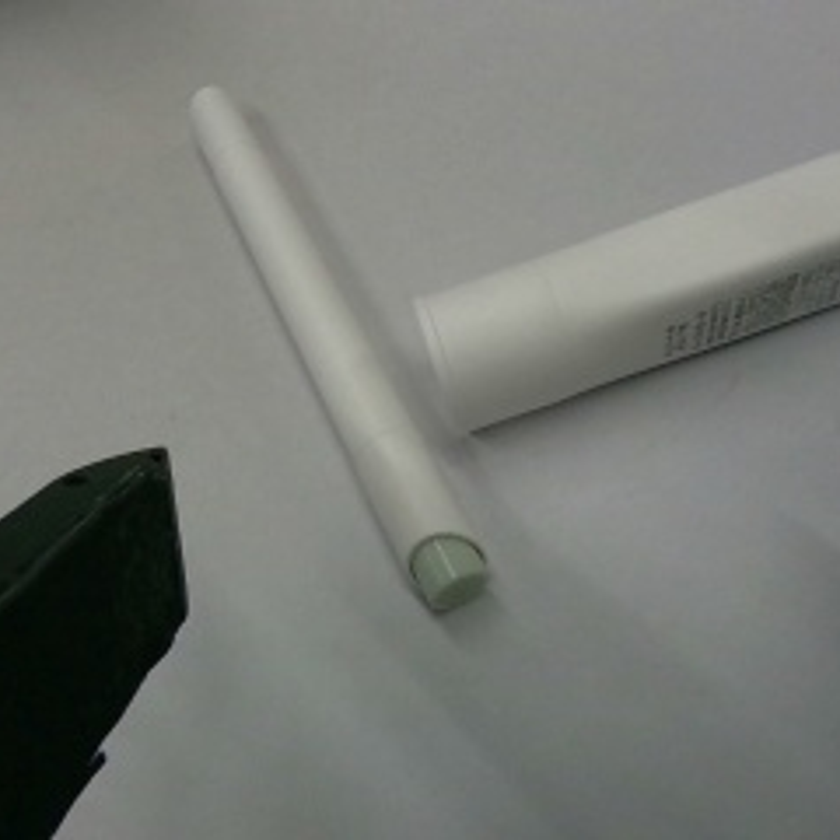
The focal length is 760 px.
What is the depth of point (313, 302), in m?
0.147
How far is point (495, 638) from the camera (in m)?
0.116
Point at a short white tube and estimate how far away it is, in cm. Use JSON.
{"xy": [796, 243], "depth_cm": 12.0}
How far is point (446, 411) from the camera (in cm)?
13.9
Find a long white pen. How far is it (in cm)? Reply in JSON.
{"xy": [432, 533], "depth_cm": 11.5}
